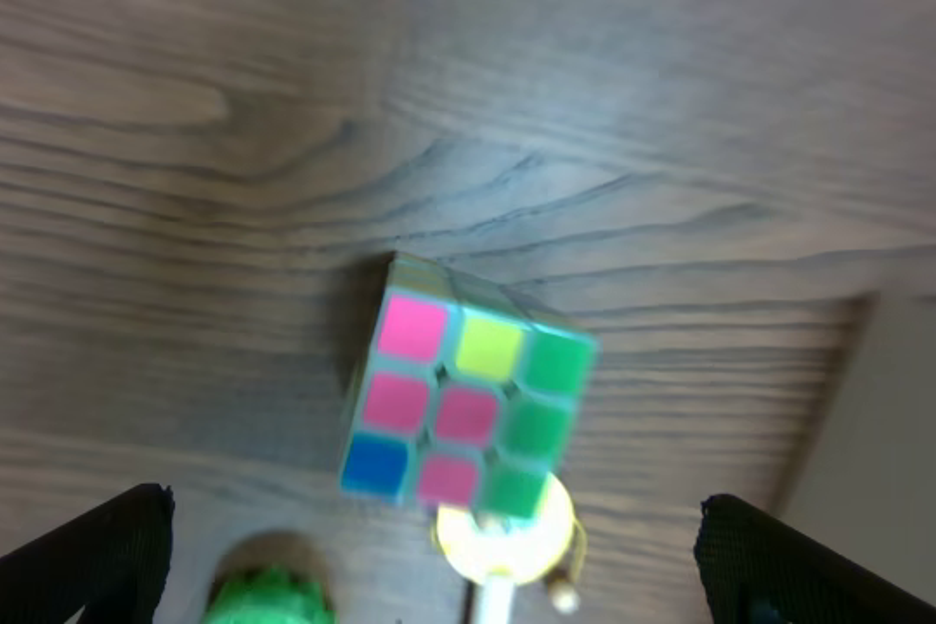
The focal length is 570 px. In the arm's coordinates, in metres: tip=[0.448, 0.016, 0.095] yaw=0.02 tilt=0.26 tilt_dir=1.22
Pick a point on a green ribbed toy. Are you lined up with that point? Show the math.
Green ribbed toy: at (266, 598)
Spot straight below the gripper: (417, 407)
Offset right in the image ~ -0.051 m
Offset up in the image ~ -0.087 m
Image right, in the arm's axes = (cos(yaw), sin(yaw)) = (cos(0.02), sin(0.02)) = (1.000, 0.020)
Image up, in the arm's axes = (-sin(yaw), cos(yaw)) = (-0.020, 1.000)
Move = offset right * image right + offset up * image up = -0.051 * (1.000, 0.020) + (-0.087) * (-0.020, 1.000) = (-0.049, -0.088) m
New position = tip + move = (0.448, 0.016) + (-0.049, -0.088) = (0.399, -0.072) m
Distance to move = sqrt((-0.049)**2 + (-0.088)**2) = 0.101 m
Lined up (within 0.02 m)? 0.101 >= 0.02, so no
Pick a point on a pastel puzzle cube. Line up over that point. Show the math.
Pastel puzzle cube: at (474, 373)
Spot straight below the gripper: (417, 407)
Offset right in the image ~ 0.014 m
Offset up in the image ~ 0.009 m
Image right, in the arm's axes = (cos(yaw), sin(yaw)) = (cos(0.02), sin(0.02)) = (1.000, 0.020)
Image up, in the arm's axes = (-sin(yaw), cos(yaw)) = (-0.020, 1.000)
Move = offset right * image right + offset up * image up = 0.014 * (1.000, 0.020) + 0.009 * (-0.020, 1.000) = (0.014, 0.009) m
New position = tip + move = (0.448, 0.016) + (0.014, 0.009) = (0.462, 0.025) m
Distance to move = sqrt(0.014**2 + 0.009**2) = 0.017 m
Already lined up (within 0.02 m)? 0.017 < 0.02, so yes
